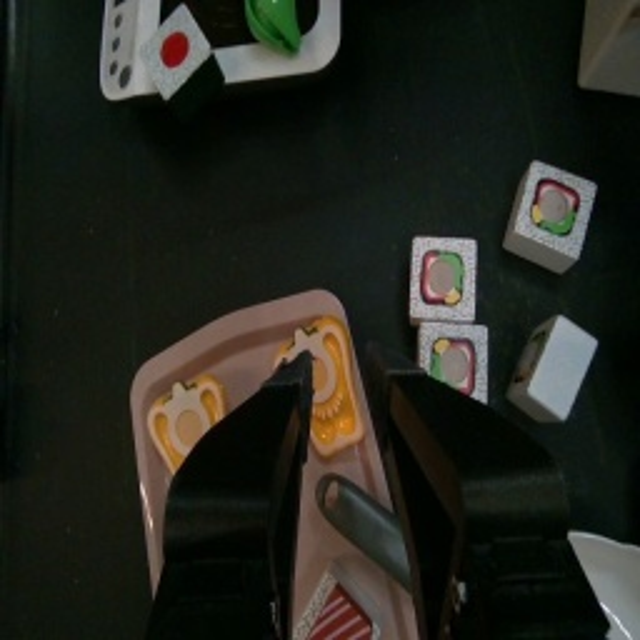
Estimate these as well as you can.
Checking: how far is the spot at (473, 326) from the spot at (426, 358) (millimetres)? -> 30
Checking: how far is the spot at (231, 288) from the spot at (108, 403) (millimetres)? -> 105
Checking: how far is the spot at (103, 411) from the spot at (146, 271) (millimetres)? -> 80
Give me the depth of the spot at (426, 358). In millimetres, please. -> 227
